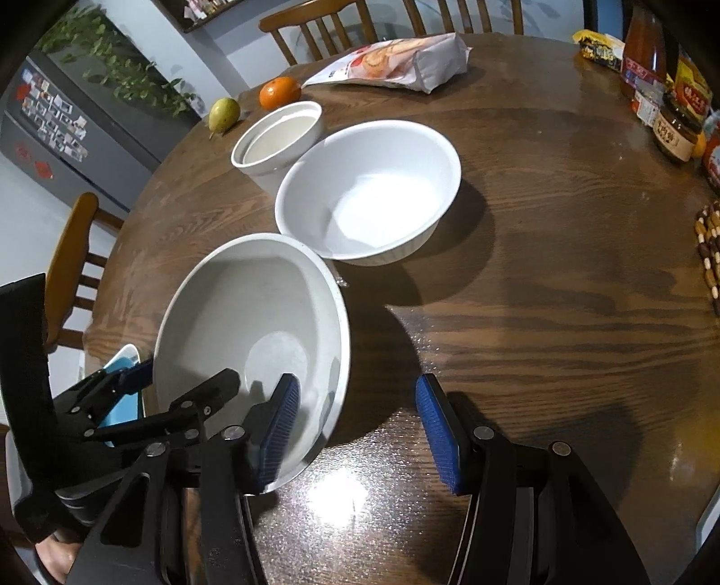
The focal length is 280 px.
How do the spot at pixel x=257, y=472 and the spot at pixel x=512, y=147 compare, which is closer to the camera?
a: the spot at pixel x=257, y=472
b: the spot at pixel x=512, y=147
a
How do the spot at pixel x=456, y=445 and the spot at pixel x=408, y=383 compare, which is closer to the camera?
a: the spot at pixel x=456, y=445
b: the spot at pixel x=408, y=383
a
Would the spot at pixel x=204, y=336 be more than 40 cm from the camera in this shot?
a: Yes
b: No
b
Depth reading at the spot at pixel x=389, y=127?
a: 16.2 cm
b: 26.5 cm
a
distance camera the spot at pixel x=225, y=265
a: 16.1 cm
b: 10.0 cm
a
